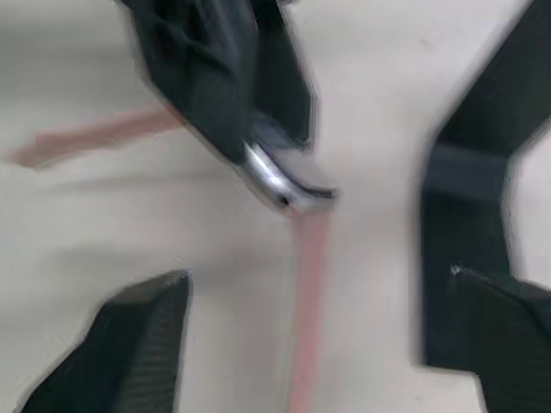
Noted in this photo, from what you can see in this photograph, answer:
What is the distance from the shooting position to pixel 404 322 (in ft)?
0.682

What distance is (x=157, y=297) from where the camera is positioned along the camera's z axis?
0.079 m

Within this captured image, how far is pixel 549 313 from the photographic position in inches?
2.83

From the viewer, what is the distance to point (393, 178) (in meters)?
0.259

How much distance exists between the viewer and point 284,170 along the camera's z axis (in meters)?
0.117

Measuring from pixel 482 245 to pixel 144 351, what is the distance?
0.210 metres

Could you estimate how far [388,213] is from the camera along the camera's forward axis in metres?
0.246

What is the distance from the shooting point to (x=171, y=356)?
3.29 inches

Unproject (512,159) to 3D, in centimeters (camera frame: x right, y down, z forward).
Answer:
(13.2, -2.6, 27.0)

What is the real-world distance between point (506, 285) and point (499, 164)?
204 millimetres

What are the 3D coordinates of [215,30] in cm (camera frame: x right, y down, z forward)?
(-1.4, -4.0, 11.3)

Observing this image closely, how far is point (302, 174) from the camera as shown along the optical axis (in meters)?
0.120

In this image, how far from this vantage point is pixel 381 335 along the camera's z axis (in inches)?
7.85

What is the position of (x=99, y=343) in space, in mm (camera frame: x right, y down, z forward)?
(-25, 20, 68)
